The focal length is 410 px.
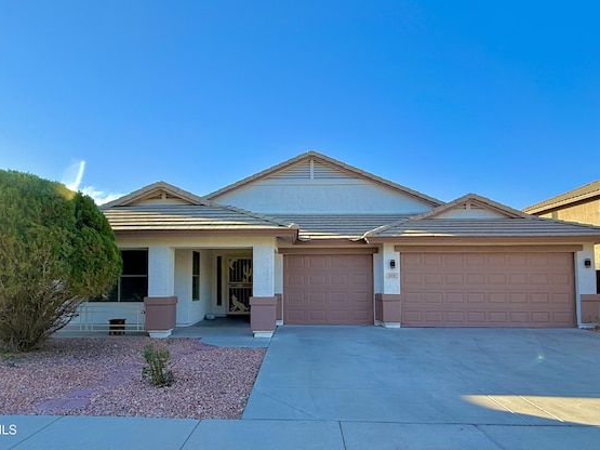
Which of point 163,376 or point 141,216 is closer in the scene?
point 163,376

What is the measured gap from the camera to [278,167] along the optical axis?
15.2 meters

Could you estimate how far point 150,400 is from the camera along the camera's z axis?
5.27 metres

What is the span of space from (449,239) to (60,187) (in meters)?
9.82

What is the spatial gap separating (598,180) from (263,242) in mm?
19851

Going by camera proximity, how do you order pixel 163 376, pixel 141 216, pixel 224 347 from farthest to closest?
pixel 141 216, pixel 224 347, pixel 163 376

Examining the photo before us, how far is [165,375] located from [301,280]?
7.10 metres

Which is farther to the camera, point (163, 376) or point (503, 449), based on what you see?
point (163, 376)

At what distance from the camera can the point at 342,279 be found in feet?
41.9

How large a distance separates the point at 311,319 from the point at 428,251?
13.3 feet

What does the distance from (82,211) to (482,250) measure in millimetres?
10642

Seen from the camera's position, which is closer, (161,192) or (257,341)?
(257,341)

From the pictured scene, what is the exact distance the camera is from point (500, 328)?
1196cm

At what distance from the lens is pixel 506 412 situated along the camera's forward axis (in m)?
5.09

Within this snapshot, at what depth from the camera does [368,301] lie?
12.7 m

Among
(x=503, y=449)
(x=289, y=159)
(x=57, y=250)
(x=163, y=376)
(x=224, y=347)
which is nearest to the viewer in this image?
(x=503, y=449)

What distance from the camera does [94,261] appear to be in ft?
25.5

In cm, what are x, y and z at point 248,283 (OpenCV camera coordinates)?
(-193, 218, 1513)

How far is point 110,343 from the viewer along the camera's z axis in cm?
944

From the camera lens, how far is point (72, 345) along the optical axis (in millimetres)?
9058

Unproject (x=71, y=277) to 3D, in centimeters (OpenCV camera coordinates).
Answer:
(-422, 97, 747)

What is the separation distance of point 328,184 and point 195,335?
7472mm

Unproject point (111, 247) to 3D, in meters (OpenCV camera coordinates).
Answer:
(-3.91, 0.46, 8.40)
